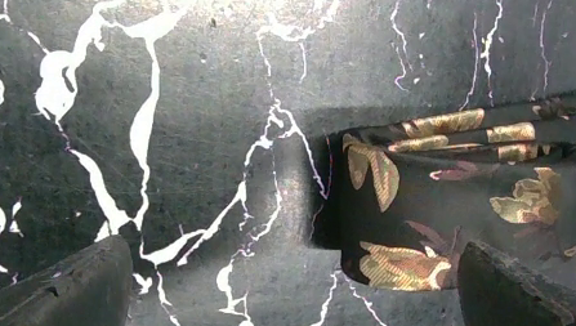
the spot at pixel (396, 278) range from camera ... 18.1 centimetres.
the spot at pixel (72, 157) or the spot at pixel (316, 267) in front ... The spot at pixel (72, 157).
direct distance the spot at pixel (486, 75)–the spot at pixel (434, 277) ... 8.9 centimetres.
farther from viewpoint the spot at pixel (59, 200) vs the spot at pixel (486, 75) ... The spot at pixel (486, 75).
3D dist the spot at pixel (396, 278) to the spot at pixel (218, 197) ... 6.6 centimetres.
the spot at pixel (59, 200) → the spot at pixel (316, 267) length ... 9.4 centimetres.
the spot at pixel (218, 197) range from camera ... 19.4 centimetres.
